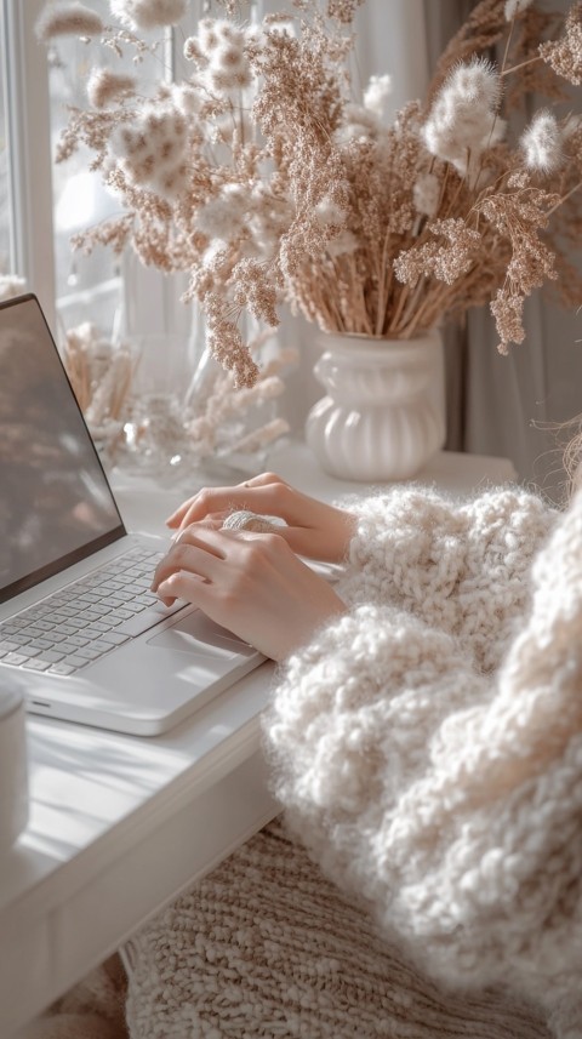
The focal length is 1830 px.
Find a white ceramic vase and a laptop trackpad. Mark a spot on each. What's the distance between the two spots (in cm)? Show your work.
White ceramic vase: pixel (377, 406), depth: about 201.0 cm
Laptop trackpad: pixel (200, 638), depth: about 148.5 cm
Difference in the image plane: about 27.7 cm
Depth difference = 201.0 - 148.5 = 52.5 cm
Total distance = sqrt(difference in the image plane^2 + depth difference^2) = sqrt(27.7^2 + 52.5^2) = 59.4 cm
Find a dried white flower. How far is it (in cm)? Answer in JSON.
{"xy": [464, 115], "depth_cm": 170.7}
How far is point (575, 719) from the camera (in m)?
1.186
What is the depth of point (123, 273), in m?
2.118
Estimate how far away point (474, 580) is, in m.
1.537
